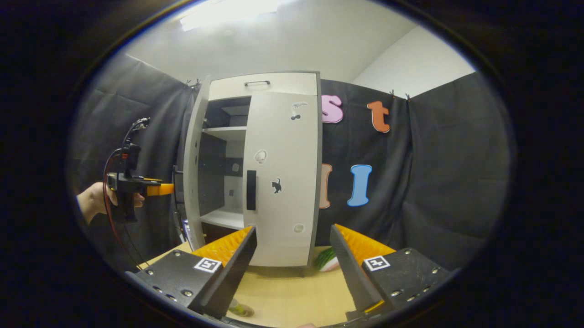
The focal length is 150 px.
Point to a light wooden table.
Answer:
(292, 296)

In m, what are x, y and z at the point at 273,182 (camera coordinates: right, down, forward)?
(-0.063, 0.054, 0.468)

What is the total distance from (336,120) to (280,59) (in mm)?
1644

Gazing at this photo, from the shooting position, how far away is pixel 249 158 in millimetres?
453

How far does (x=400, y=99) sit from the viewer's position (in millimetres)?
851

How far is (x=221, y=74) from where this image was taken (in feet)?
5.62

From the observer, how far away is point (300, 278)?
530 millimetres

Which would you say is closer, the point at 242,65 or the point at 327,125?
the point at 327,125

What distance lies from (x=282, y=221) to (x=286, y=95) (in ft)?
1.66

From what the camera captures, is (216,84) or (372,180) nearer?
(216,84)

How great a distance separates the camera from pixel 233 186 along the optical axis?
0.78 m

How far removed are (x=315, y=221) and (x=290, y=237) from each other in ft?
0.37

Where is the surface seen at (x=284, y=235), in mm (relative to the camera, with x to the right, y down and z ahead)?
(-28, 278, 473)

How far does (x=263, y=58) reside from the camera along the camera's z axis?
150.8 centimetres

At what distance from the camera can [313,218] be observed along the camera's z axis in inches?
19.18

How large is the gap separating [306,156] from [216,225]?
536mm

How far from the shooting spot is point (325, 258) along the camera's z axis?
0.61 m

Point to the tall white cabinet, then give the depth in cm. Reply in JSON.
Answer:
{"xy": [262, 84], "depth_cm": 52.0}

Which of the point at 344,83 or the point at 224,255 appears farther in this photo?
the point at 344,83
